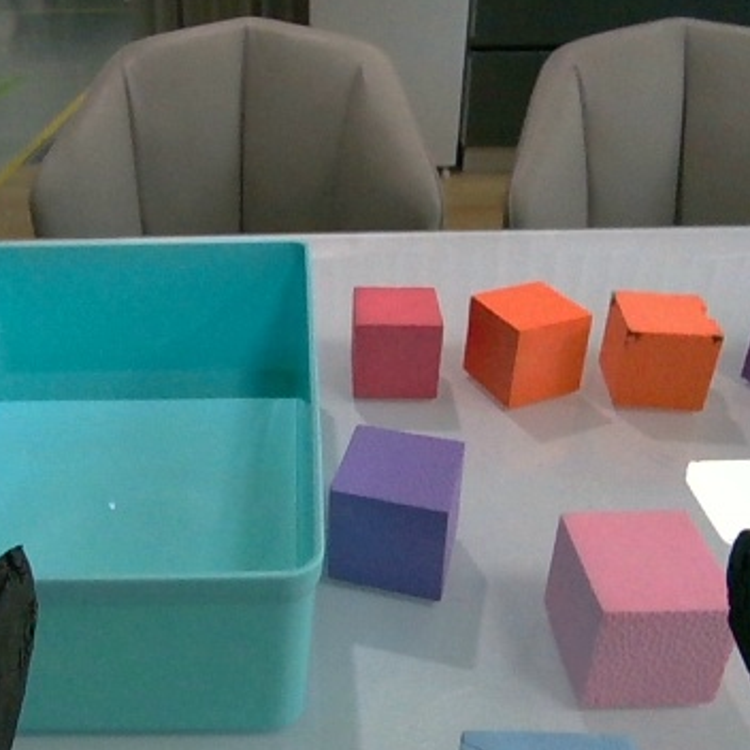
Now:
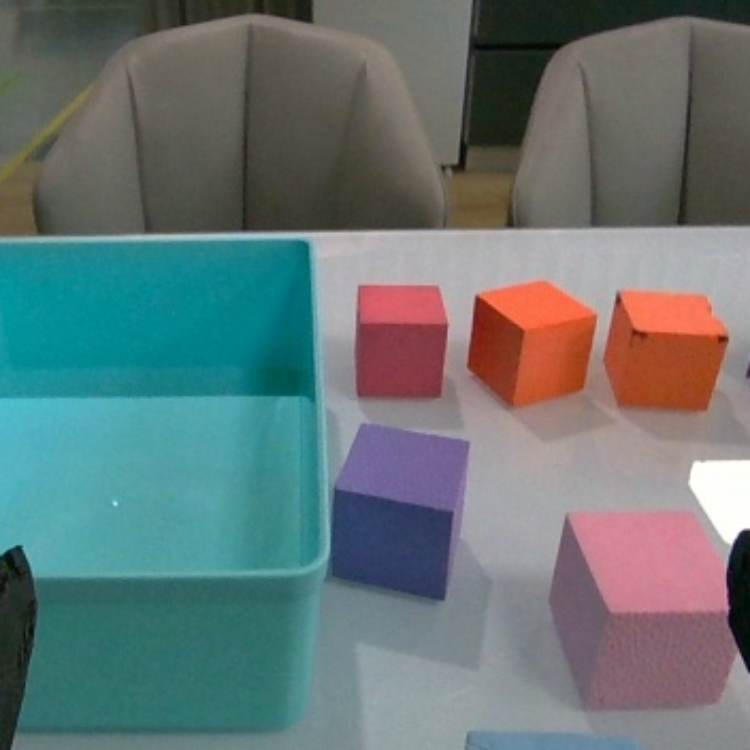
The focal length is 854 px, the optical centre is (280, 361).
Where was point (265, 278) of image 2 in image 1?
[261, 280]
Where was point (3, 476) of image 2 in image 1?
[0, 479]
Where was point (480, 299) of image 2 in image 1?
[476, 300]
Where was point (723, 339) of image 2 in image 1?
[717, 339]
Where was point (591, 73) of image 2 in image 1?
[586, 75]
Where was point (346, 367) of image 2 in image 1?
[342, 369]
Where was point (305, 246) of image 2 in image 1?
[301, 248]
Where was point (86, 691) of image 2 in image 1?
[83, 693]
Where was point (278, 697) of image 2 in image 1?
[274, 698]
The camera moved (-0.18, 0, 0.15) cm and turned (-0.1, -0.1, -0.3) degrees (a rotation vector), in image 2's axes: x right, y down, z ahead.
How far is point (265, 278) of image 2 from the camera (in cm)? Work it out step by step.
Same point in image 1: (261, 280)
Lens distortion: small
With the camera's turn undone = (261, 280) rotated by (0.1, 0.1, 0.3) degrees = (263, 278)
Parallax in x = 263 - 265 = -2 px, too small to triangulate
Depth: about 57.1 cm
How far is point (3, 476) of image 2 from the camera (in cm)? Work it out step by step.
Same point in image 1: (0, 479)
Lens distortion: small
With the camera's turn undone = (0, 479) rotated by (0.1, 0.1, 0.3) degrees = (1, 476)
Parallax in x = 1 - 3 = -2 px, too small to triangulate
Depth: about 51.4 cm
